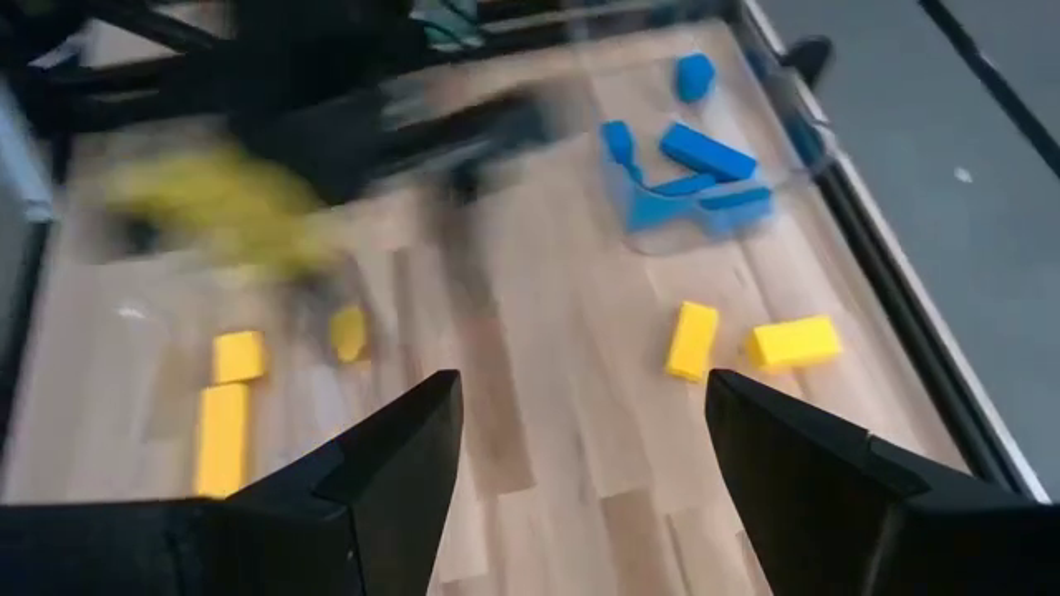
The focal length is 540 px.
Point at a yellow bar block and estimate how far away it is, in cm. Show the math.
Pixel: (789, 345)
Edge pixels: (748, 353), (838, 335)
Span in the image = √((838 − 748)² + (353 − 335)²) = 92 px
True span ≈ 6.8 cm
Depth = focal length × true span ÷ span in the image = 540 × 6.8 ÷ 92 = 39.9 cm
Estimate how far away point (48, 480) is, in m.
0.41
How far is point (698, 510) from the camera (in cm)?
39.3
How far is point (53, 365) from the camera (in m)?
0.45
